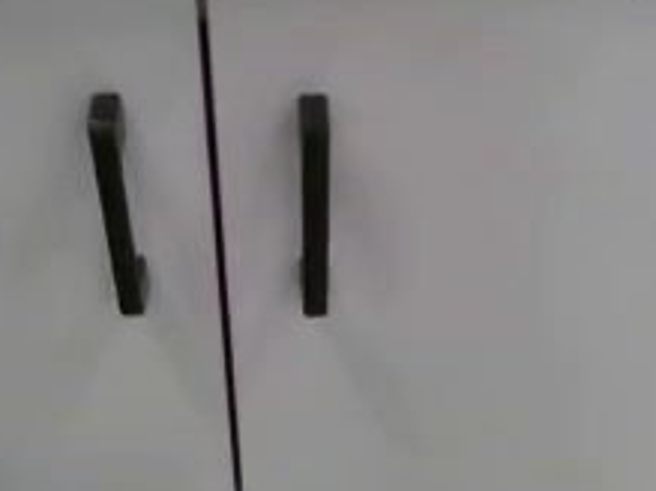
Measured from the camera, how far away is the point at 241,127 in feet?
1.20

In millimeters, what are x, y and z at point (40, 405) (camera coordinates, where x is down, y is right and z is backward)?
(77, -140, -467)

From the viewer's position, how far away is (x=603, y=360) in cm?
45.9

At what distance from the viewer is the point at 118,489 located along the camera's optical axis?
0.51 metres

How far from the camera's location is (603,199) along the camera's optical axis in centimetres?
39.8

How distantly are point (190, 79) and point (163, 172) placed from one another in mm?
44

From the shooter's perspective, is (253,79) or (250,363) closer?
(253,79)

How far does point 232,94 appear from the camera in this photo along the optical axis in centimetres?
35.7

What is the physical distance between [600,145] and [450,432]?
0.17 m

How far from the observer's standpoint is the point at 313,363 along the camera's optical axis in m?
0.45

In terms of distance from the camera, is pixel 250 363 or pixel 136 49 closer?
pixel 136 49

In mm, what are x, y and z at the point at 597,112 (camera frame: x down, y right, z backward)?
(-50, 100, -373)

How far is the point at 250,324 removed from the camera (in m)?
0.43

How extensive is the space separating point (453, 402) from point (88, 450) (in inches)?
7.20

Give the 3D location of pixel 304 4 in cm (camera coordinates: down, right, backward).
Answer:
(-8.4, -0.9, -33.9)

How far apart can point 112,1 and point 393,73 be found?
0.339 feet

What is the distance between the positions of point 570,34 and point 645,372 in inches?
7.23

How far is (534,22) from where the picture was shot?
0.35 m

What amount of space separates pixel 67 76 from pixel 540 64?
0.17 m

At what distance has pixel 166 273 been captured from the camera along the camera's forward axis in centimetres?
41.4

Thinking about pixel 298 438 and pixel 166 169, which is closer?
pixel 166 169
